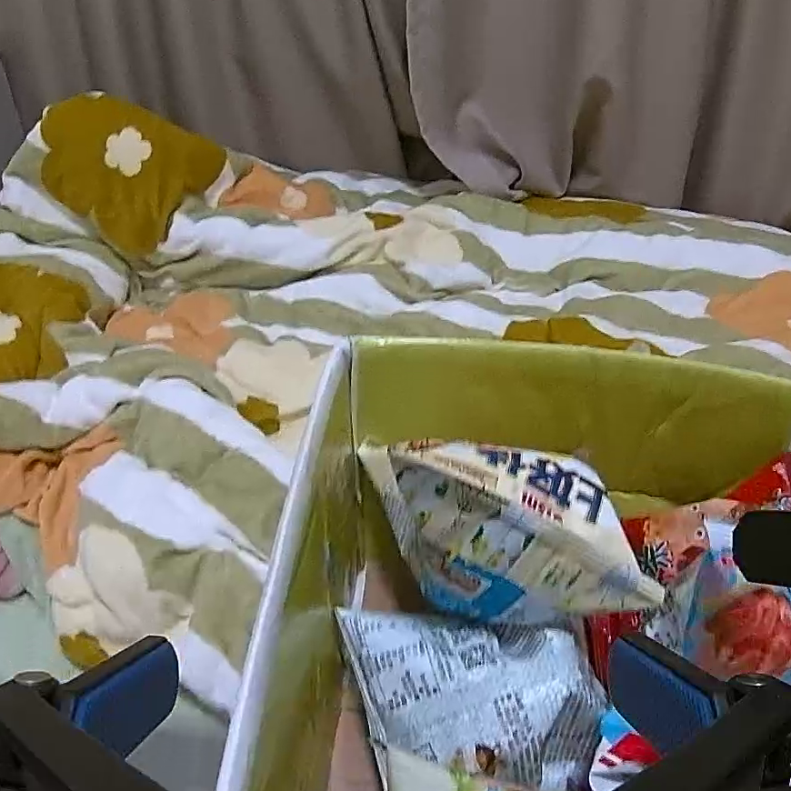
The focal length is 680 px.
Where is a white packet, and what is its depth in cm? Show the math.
Pixel: (503, 535)
Opposite edges: (507, 621), (514, 449)
Span in the image = sqrt((514 - 507)**2 + (621 - 449)**2) = 172 px
Actual span ~ 6.7 cm
Depth = focal length * actual span / span in the image = 680 * 6.7 / 172 = 26.5 cm
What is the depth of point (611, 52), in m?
0.983
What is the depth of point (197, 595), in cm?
56.1
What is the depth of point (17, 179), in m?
0.898
